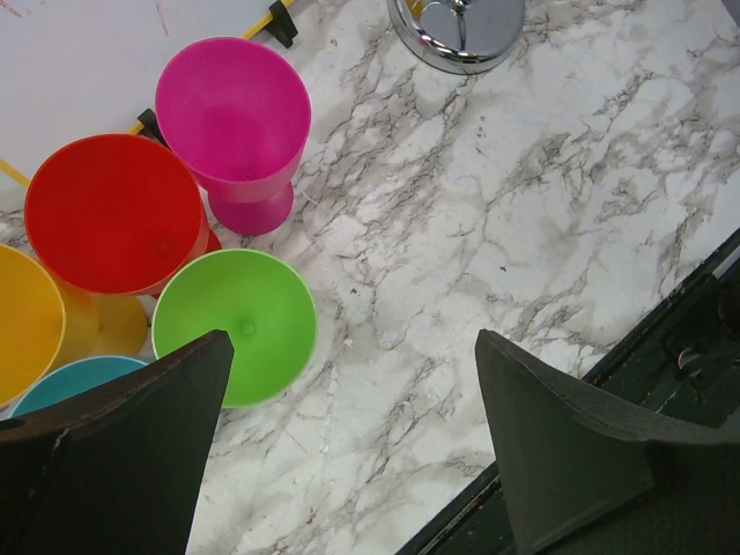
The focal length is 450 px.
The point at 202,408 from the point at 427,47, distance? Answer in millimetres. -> around 436 mm
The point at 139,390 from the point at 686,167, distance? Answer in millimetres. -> around 609 mm
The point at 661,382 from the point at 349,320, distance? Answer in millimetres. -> around 342 mm
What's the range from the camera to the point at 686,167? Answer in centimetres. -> around 51.7 cm
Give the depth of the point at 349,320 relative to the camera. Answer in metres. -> around 0.416 m
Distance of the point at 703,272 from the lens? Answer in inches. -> around 19.9 in
